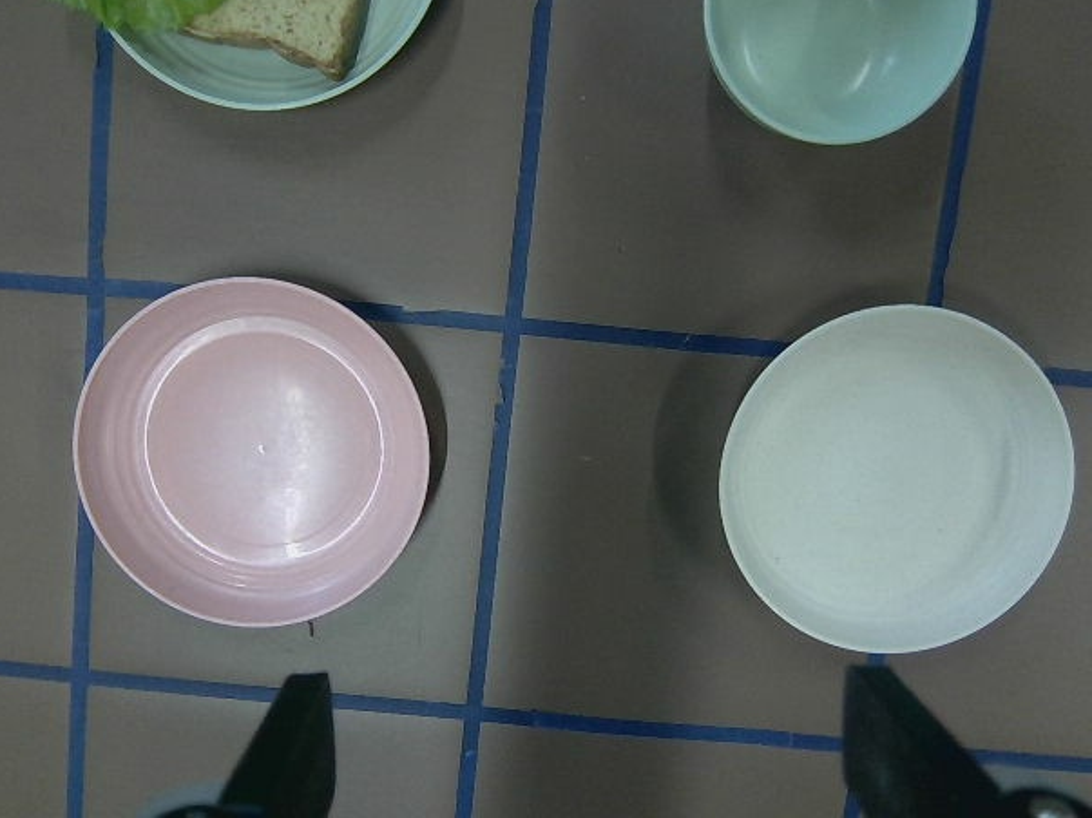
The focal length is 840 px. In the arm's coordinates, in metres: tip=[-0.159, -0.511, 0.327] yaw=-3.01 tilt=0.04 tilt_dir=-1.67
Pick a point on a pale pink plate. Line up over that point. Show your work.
Pale pink plate: pixel (252, 451)
Where the gripper would land: (537, 441)
Offset right in the image ≈ -0.171 m
Offset up in the image ≈ -0.003 m
Image right, in the arm's axes = (cos(yaw), sin(yaw)) = (cos(-3.01), sin(-3.01)) = (-0.991, -0.131)
Image up, in the arm's axes = (-sin(yaw), cos(yaw)) = (0.131, -0.991)
Move = offset right * image right + offset up * image up = -0.171 * (-0.991, -0.131) + (-0.003) * (0.131, -0.991) = (0.169, 0.025) m
Goal = tip + move = (-0.159, -0.511) + (0.169, 0.025) = (0.010, -0.486) m
Length of the move = sqrt(0.169^2 + 0.025^2) = 0.171 m
Lined up before moving (within 0.02 m)? 0.171 >= 0.02, so no
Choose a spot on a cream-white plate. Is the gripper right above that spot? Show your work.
Cream-white plate: pixel (897, 476)
Where the gripper would land: (537, 441)
Offset right in the image ≈ 0.211 m
Offset up in the image ≈ -0.025 m
Image right, in the arm's axes = (cos(yaw), sin(yaw)) = (cos(-3.01), sin(-3.01)) = (-0.991, -0.131)
Image up, in the arm's axes = (-sin(yaw), cos(yaw)) = (0.131, -0.991)
Move = offset right * image right + offset up * image up = 0.211 * (-0.991, -0.131) + (-0.025) * (0.131, -0.991) = (-0.212, -0.003) m
Goal = tip + move = (-0.159, -0.511) + (-0.212, -0.003) = (-0.371, -0.514) m
Length of the move = sqrt((-0.212)^2 + (-0.003)^2) = 0.212 m
Lined up (within 0.02 m)? 0.212 >= 0.02, so no
